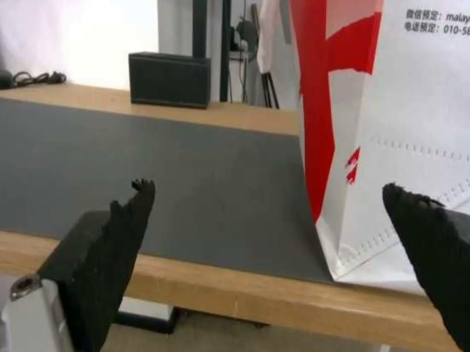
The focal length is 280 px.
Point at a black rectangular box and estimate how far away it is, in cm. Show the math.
Position in the image: (165, 79)
Edges: (129, 76), (210, 83)
Apparent size = √((210 − 129)² + (83 − 76)²) = 81 px
True size ≈ 21.1 cm
Depth = focal length × true size / apparent size = 280 × 21.1 / 81 = 72.9 cm
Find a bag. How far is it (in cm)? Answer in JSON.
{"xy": [408, 68], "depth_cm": 18.6}
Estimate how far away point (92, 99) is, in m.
0.730
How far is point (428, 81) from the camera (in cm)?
18.5
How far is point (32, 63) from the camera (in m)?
0.914
